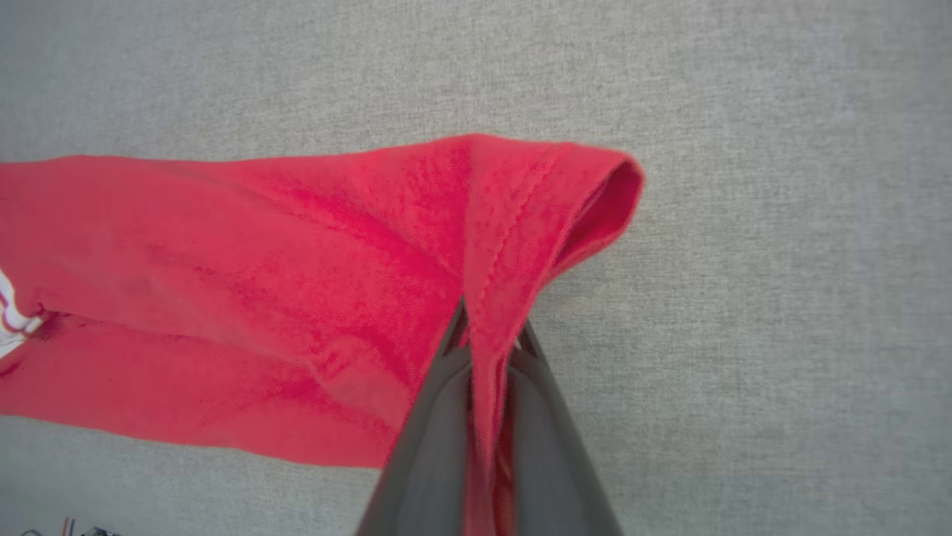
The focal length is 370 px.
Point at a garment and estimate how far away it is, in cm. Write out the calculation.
Location: (260, 261)
Endpoints: (295, 462), (323, 156)
Size in the image = √((323 − 295)² + (462 − 156)²) = 307 px
Actual size ≈ 13.4 cm
Depth = focal length × actual size ÷ size in the image = 370 × 13.4 ÷ 307 = 16.1 cm
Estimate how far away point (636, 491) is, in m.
0.132
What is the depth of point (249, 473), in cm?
17.5
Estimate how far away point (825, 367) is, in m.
0.118
